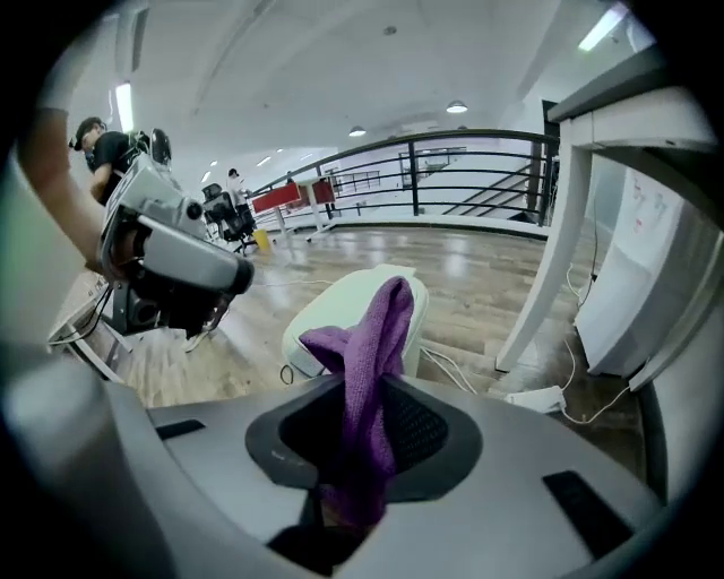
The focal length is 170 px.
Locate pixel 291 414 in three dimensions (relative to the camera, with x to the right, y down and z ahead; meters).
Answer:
(-0.031, 0.051, 0.058)

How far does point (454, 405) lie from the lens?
0.062 m

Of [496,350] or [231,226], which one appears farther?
[231,226]

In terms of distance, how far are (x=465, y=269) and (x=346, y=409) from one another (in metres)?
1.190

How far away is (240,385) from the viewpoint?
628 mm

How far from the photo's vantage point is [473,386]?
1.599 feet

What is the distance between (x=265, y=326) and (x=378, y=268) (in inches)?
34.15

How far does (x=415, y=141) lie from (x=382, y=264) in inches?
57.54

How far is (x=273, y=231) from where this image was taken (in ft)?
11.173

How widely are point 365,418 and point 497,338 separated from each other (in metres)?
0.767

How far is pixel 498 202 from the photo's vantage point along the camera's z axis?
2.379 metres

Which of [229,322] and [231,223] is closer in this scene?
[229,322]

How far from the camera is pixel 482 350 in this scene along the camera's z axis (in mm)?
585

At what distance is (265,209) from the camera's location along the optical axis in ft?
7.032

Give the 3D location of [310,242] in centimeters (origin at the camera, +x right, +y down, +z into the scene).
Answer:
(-71.8, -64.1, 213.5)

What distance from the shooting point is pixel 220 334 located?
0.948m

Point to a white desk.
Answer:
(569, 209)

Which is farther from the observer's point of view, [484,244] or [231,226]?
[231,226]
